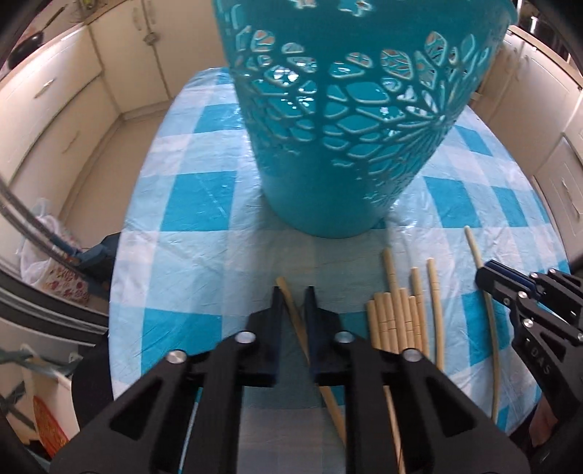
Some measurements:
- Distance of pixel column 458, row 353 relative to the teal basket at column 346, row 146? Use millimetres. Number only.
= 152
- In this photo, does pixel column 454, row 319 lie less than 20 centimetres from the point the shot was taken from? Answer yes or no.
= Yes.
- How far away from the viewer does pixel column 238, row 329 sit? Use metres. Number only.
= 0.120
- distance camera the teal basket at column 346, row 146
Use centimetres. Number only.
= 7.4
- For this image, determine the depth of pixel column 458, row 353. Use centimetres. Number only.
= 10.7
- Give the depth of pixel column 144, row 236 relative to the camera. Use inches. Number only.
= 5.7
